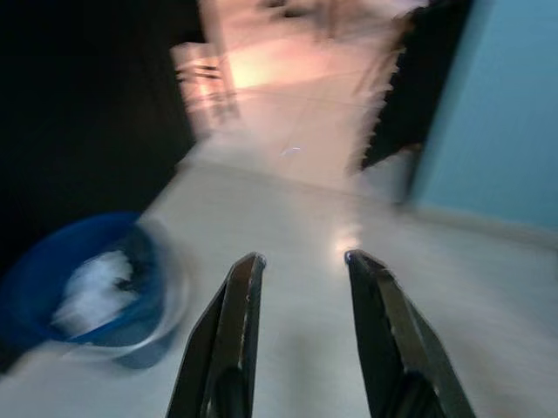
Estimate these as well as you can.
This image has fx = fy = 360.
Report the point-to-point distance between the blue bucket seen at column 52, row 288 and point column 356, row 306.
around 35.1 inches
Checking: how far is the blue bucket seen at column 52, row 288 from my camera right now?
around 31.5 inches
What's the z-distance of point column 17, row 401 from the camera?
around 33.3 inches
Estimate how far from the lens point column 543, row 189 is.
around 35.0 inches
